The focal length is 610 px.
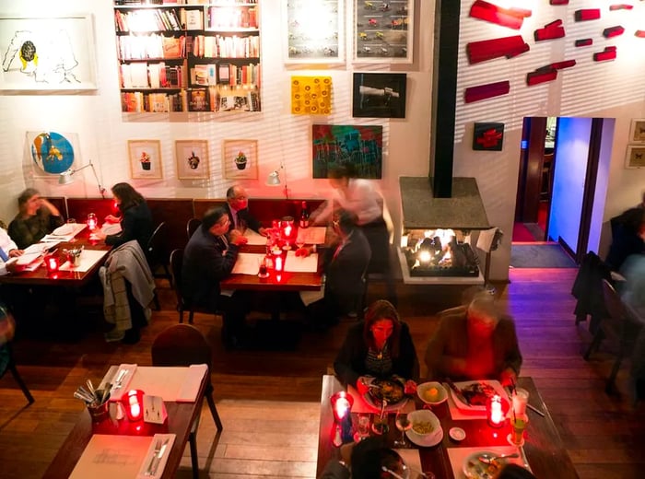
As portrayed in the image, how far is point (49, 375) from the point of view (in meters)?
5.34

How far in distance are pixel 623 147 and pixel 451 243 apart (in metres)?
2.22

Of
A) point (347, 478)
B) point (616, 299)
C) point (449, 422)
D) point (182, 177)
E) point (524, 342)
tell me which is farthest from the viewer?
point (182, 177)

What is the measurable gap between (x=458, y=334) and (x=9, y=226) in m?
4.82

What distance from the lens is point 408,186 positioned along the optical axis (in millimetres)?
5836

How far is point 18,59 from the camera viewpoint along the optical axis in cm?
661

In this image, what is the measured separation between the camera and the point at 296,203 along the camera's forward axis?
266 inches

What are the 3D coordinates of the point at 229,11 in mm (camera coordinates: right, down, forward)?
(-952, -2344, 6309)

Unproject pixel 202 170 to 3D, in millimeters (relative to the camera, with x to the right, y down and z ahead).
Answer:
(-1349, -770, 6887)

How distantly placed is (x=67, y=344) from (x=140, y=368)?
2277mm

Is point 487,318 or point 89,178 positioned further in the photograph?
point 89,178

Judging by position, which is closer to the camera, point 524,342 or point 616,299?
point 616,299

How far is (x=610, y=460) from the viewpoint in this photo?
432cm

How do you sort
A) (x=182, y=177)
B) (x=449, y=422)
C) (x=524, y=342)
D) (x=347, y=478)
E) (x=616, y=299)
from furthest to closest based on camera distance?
1. (x=182, y=177)
2. (x=524, y=342)
3. (x=616, y=299)
4. (x=449, y=422)
5. (x=347, y=478)

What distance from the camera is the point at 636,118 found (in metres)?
6.48

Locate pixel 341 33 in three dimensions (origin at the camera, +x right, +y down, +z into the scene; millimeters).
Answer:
(193, -2103, 6266)

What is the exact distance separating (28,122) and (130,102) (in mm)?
1219

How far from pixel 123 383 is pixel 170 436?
1.91 feet

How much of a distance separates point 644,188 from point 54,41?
21.5 ft

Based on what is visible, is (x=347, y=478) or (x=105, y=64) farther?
(x=105, y=64)

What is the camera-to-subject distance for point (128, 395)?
3455 millimetres

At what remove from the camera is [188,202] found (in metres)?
6.90

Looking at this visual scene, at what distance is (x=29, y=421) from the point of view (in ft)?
15.6
